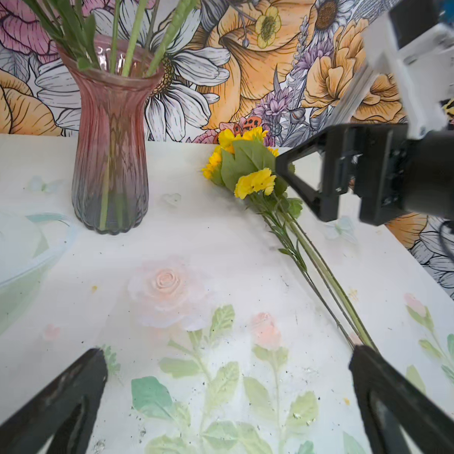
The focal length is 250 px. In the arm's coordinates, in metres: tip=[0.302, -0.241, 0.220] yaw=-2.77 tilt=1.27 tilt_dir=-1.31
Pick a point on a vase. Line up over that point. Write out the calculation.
Vase: at (111, 171)
Where the gripper would land: (160, 440)
Gap right in the picture ~ -0.111 m
Gap up in the picture ~ 0.220 m
Picture right, in the arm's axes = (cos(yaw), sin(yaw)) = (cos(-2.77), sin(-2.77)) = (-0.932, -0.363)
Picture up, in the arm's axes = (-sin(yaw), cos(yaw)) = (0.363, -0.932)
Move = gap right * picture right + gap up * picture up = -0.111 * (-0.932, -0.363) + 0.220 * (0.363, -0.932) = (0.183, -0.165) m
Goal = tip + move = (0.302, -0.241) + (0.183, -0.165) = (0.485, -0.406) m
Length of the move = sqrt(0.183**2 + (-0.165)**2) = 0.246 m
Lined up before moving (within 0.02 m)? 0.246 >= 0.02, so no
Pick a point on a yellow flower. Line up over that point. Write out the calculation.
Yellow flower: at (257, 182)
Where the gripper would land: (160, 440)
Gap right in the picture ~ 0.096 m
Gap up in the picture ~ 0.320 m
Picture right, in the arm's axes = (cos(yaw), sin(yaw)) = (cos(-2.77), sin(-2.77)) = (-0.932, -0.363)
Picture up, in the arm's axes = (-sin(yaw), cos(yaw)) = (0.363, -0.932)
Move = gap right * picture right + gap up * picture up = 0.096 * (-0.932, -0.363) + 0.320 * (0.363, -0.932) = (0.027, -0.333) m
Goal = tip + move = (0.302, -0.241) + (0.027, -0.333) = (0.329, -0.574) m
Length of the move = sqrt(0.027**2 + (-0.333)**2) = 0.334 m
Lined up before moving (within 0.02 m)? 0.334 >= 0.02, so no
